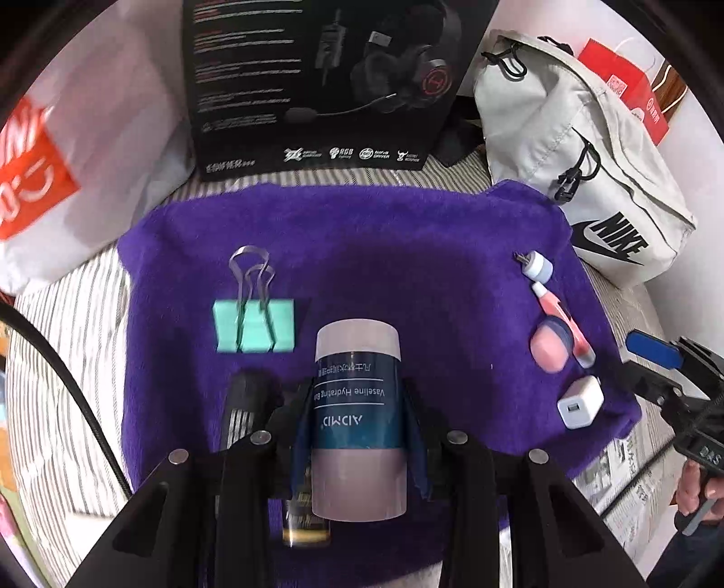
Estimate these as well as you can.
range to pixel (308, 141): 18.8 centimetres
camera range to pixel (528, 128): 17.6 centimetres
pixel (278, 114) distance to camera: 15.7 centimetres
pixel (387, 83) camera depth: 15.2 centimetres
d(pixel (387, 83), pixel (183, 367)): 23.0 centimetres
pixel (156, 310) distance from lens: 11.4 centimetres
